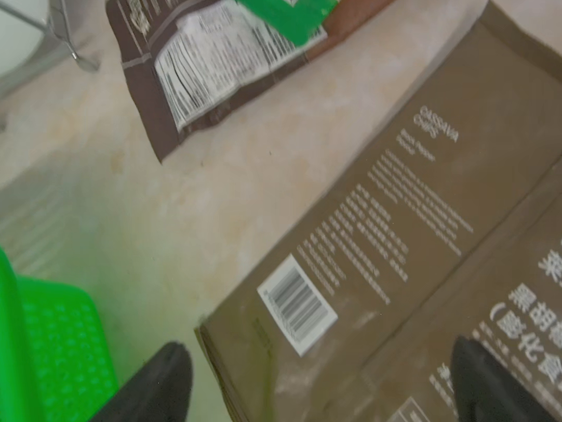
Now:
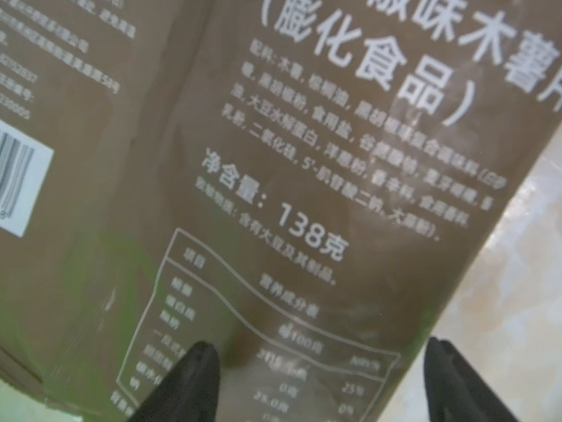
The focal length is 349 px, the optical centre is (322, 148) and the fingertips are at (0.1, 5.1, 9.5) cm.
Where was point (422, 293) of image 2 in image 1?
out of view
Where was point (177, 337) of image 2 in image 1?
out of view
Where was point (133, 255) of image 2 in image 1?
[378, 404]
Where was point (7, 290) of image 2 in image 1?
[280, 385]
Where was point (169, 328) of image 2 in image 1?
out of view
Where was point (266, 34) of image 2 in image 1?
[490, 323]
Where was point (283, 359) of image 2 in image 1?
out of view
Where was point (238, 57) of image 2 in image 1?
[471, 325]
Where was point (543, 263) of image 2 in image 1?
out of view
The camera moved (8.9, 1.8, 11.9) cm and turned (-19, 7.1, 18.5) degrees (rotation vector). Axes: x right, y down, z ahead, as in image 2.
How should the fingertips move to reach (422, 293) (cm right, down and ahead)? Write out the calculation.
Match in image 1: out of view, so can't triangulate
Depth by eye: about 8.8 cm
Right of the camera: about 2.5 cm
Down from the camera: about 3.4 cm
From the fingertips = (right, down, depth) - fingertips = (2.5, 3.4, 8.8) - (0.1, 5.1, 9.5) = (2.4, -1.7, -0.7) cm
Is that point where the fingertips would close? no
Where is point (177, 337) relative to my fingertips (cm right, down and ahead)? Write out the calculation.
Match in image 1: out of view, so can't triangulate
Depth by eye: about 10.2 cm
Right of the camera: about -4.2 cm
Down from the camera: about 5.1 cm
From the fingertips = (right, down, depth) - fingertips = (-4.2, 5.1, 10.2) - (0.1, 5.1, 9.5) = (-4.3, 0.0, 0.7) cm
Is that point where the fingertips would close? maybe
